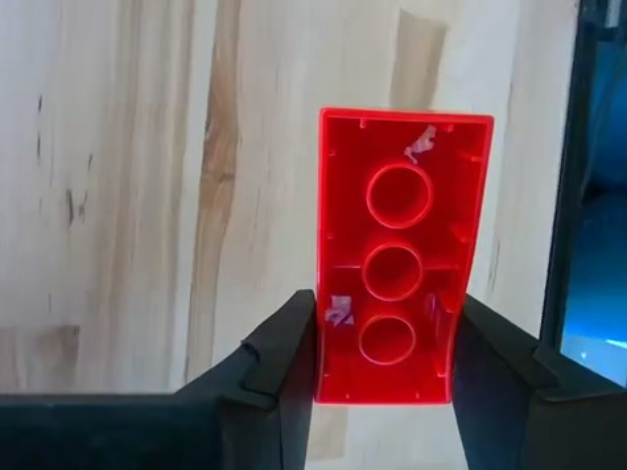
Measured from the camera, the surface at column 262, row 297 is 8.7 in away.
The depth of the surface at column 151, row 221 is 7.9 in.
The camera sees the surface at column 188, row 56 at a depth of 7.8 in.
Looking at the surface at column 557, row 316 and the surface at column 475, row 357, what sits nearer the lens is the surface at column 475, row 357.
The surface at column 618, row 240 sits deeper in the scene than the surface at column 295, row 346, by 18.1 in.
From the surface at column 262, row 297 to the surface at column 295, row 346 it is 5.9 in.
